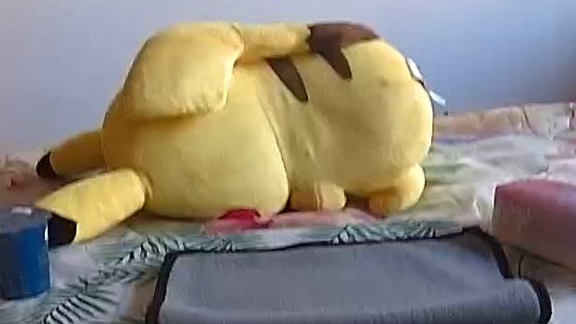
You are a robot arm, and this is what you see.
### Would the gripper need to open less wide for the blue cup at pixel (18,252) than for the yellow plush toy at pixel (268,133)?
yes

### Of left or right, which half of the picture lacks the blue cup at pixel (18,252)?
right

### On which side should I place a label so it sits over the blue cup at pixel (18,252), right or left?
left

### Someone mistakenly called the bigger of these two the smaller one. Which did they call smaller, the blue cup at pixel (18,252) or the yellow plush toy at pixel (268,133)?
the yellow plush toy

